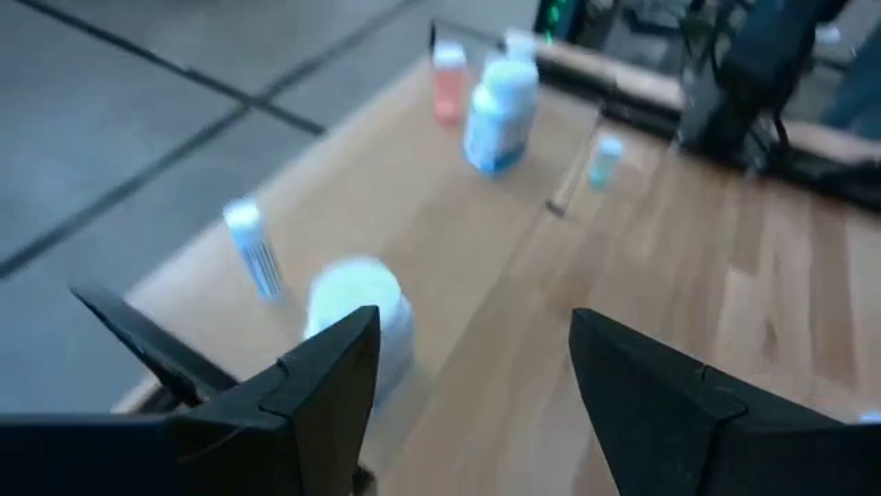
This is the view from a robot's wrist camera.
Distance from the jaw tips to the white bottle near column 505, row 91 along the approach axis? 246 mm.
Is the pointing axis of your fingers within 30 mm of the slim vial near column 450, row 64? No.
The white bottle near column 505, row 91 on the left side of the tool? No.
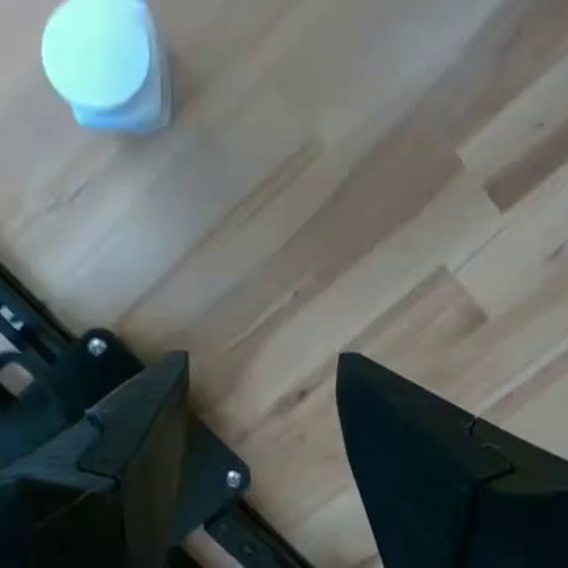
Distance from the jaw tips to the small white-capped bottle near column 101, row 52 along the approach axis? 103 mm.
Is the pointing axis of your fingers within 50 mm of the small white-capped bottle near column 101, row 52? No.
